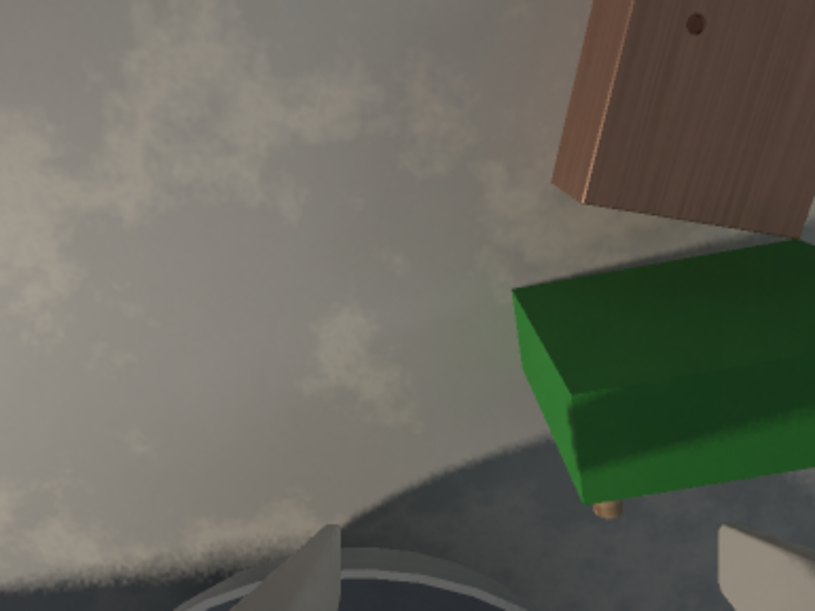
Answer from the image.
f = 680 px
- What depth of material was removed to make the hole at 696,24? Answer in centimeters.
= 0.3
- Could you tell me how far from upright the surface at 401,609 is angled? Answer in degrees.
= 89
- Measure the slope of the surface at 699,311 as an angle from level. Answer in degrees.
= 90
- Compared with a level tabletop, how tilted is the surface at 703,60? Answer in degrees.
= 0
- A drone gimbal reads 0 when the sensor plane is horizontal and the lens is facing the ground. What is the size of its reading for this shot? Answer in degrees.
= 19
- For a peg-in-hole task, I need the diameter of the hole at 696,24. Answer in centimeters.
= 0.5
